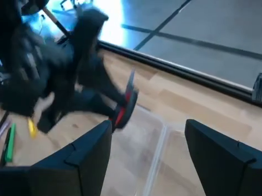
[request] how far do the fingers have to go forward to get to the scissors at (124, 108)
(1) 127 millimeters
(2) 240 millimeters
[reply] (1)
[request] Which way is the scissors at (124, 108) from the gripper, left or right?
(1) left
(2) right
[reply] (1)
